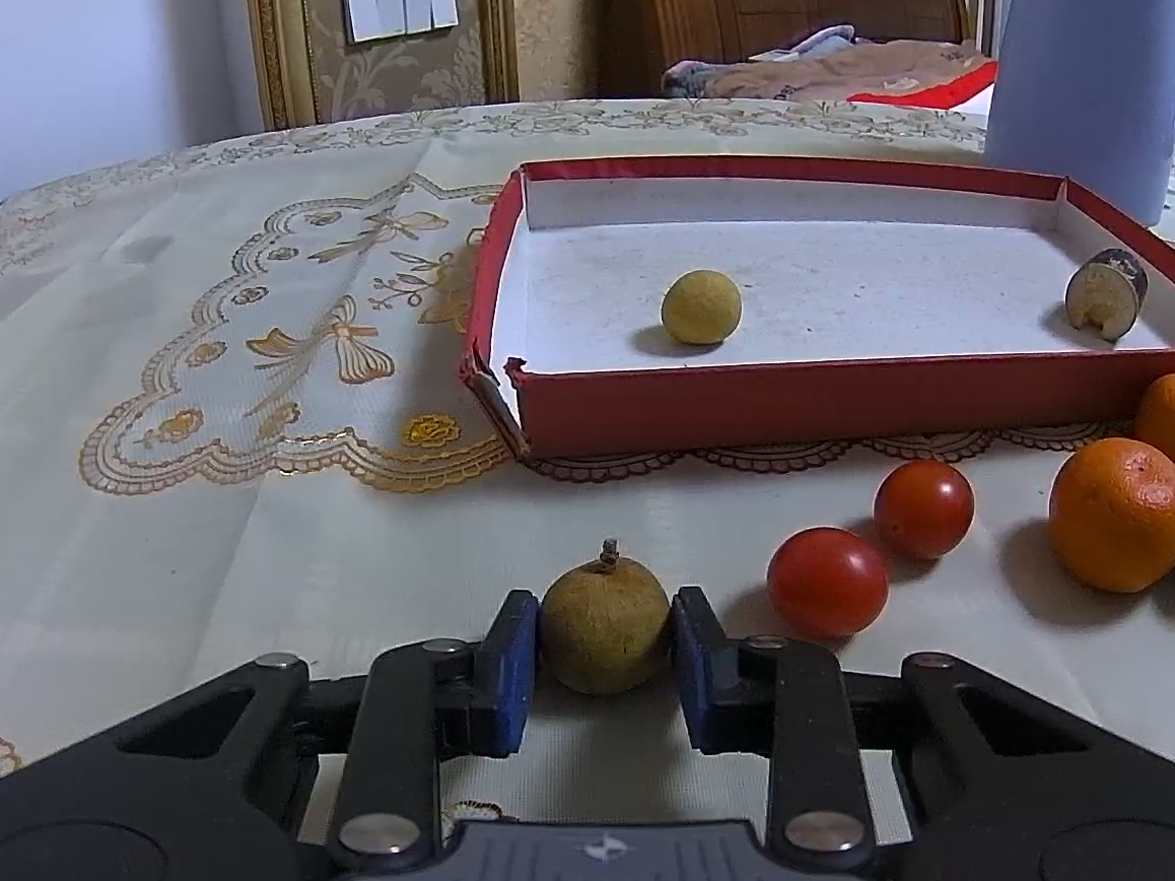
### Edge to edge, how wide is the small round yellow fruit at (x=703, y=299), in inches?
about 1 inch

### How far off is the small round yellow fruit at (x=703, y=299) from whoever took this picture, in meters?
about 0.26 meters

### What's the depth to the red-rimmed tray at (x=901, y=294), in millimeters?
about 306 millimeters

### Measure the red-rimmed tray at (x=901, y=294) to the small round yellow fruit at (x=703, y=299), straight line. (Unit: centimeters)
about 10 centimeters

